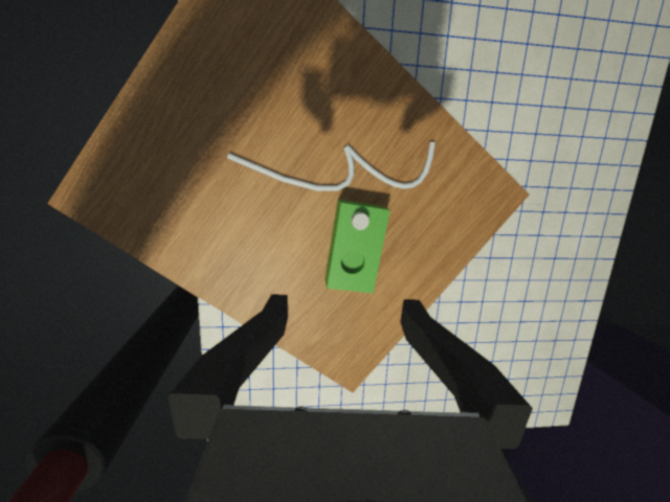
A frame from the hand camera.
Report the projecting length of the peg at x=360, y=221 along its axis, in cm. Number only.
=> 1.2
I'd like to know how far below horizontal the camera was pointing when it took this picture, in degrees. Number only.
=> 73
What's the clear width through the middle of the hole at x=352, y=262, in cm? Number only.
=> 2.8
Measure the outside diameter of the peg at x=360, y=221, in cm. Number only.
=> 1.7
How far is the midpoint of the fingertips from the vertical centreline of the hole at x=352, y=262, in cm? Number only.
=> 4.9
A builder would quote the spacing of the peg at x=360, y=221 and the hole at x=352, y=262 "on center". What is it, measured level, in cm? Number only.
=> 4.9
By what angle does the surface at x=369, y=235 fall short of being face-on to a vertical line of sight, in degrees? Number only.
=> 0
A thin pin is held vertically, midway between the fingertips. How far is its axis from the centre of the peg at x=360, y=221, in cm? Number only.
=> 4.6
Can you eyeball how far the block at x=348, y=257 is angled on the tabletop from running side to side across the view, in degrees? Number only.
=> 81
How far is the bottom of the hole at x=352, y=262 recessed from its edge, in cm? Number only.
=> 1.0
